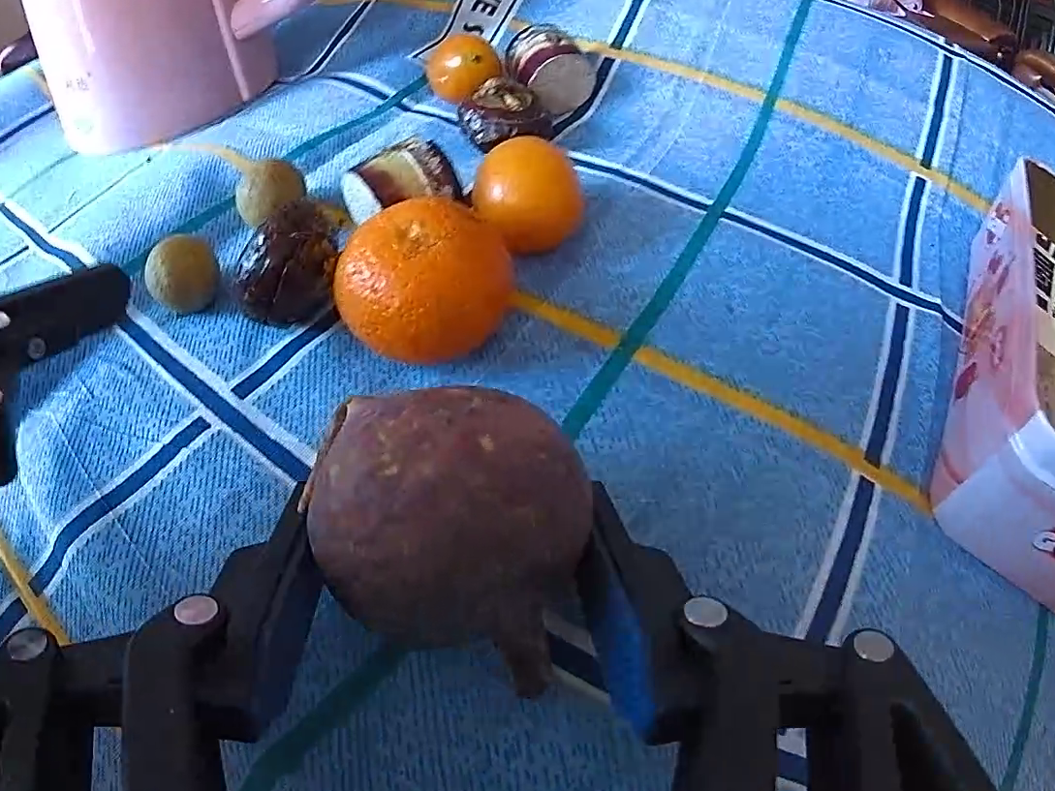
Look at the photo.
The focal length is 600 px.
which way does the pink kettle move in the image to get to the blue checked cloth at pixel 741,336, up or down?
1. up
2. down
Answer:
2
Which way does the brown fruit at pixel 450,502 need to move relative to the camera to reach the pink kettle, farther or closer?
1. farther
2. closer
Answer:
1
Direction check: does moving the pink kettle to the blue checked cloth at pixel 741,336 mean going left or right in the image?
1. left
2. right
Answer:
2
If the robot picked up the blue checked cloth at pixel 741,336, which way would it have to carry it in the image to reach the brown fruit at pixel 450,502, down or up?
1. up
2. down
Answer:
2
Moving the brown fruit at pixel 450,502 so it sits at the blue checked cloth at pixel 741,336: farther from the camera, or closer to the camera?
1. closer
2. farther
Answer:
2
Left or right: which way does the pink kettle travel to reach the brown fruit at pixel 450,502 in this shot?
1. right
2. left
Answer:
1
